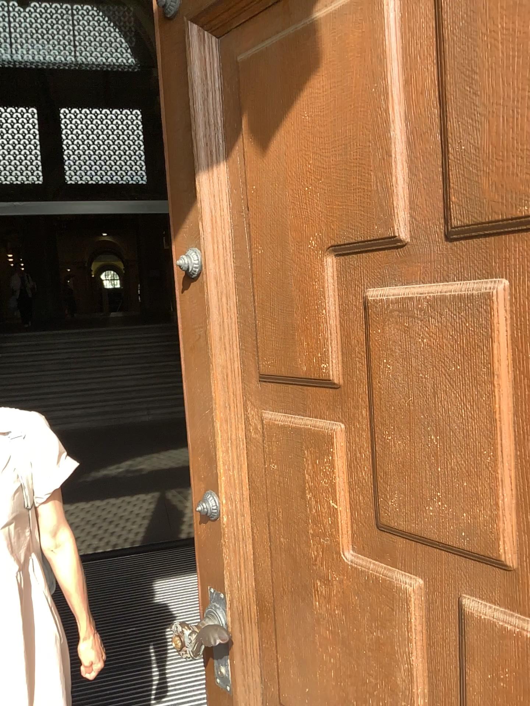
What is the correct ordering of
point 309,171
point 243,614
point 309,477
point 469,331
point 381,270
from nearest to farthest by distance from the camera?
point 469,331
point 381,270
point 309,171
point 309,477
point 243,614

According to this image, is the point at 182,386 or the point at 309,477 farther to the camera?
the point at 182,386

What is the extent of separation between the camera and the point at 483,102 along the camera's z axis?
2.35ft

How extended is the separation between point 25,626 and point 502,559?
42.0 inches

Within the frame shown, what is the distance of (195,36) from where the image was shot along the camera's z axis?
1.14 metres

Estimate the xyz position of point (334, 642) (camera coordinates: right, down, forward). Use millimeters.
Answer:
(121, 513, 1017)

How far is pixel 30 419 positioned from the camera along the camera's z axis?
1387 mm

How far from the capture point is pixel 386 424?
0.89 metres

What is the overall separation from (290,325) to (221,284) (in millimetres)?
204

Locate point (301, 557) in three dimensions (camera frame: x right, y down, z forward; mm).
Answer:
(67, 383, 1066)

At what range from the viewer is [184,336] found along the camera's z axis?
1.28 m

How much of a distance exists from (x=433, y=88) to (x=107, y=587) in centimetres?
340

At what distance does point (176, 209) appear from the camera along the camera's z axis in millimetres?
1262

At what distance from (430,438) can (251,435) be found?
1.37 ft

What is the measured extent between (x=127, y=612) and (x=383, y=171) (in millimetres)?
3011

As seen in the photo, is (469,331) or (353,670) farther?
(353,670)

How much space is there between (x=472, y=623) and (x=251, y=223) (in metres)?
0.73

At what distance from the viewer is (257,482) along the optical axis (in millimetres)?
1155

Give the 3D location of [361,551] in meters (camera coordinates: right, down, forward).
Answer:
(0.16, 0.34, 0.96)

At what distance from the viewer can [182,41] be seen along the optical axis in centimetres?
117

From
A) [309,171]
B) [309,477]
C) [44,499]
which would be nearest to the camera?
[309,171]

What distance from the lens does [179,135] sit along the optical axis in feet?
3.98

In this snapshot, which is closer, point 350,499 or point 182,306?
point 350,499
